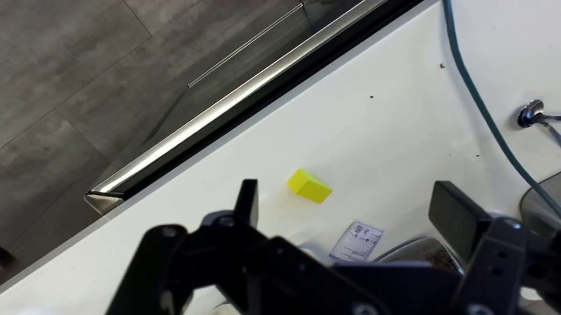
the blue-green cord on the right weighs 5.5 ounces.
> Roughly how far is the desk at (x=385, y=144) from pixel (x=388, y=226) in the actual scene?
145 mm
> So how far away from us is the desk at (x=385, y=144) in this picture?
452 mm
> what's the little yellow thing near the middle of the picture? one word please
block
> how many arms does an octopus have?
an octopus has eight arms.
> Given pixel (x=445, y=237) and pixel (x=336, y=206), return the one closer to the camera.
Pixel (x=445, y=237)
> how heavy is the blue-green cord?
the cord weighs 5.5 ounces.
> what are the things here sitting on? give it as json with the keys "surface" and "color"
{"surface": "countertop", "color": "white"}
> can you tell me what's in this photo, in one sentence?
a dark gripper is over a white surface with a yellow block, a small printed packet and a blue-green cord on it, and there's a grey tiled floor at the upper left.
